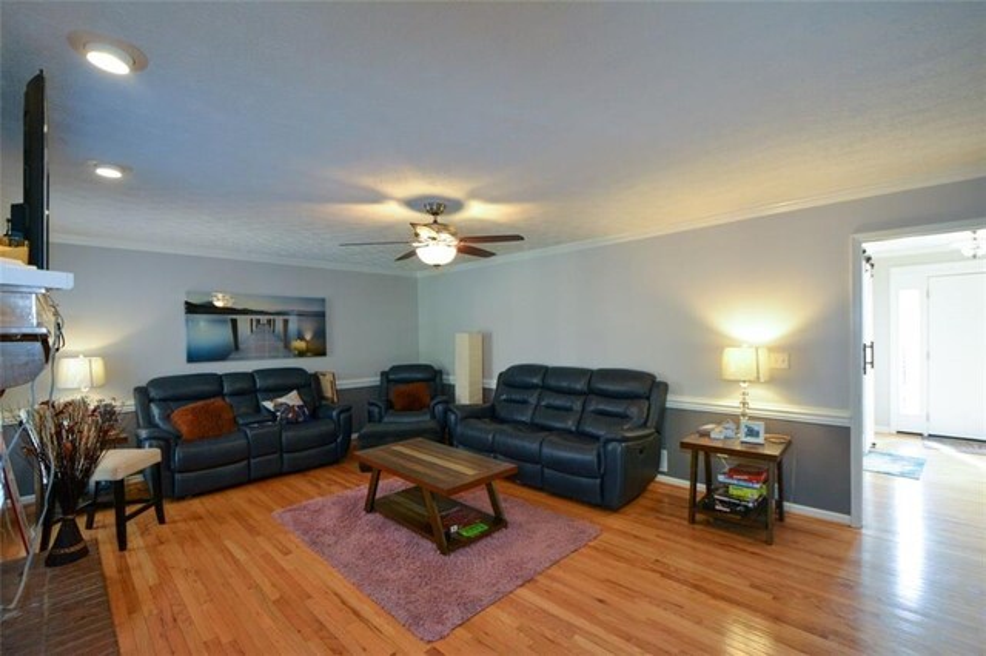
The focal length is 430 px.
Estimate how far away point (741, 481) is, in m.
3.083
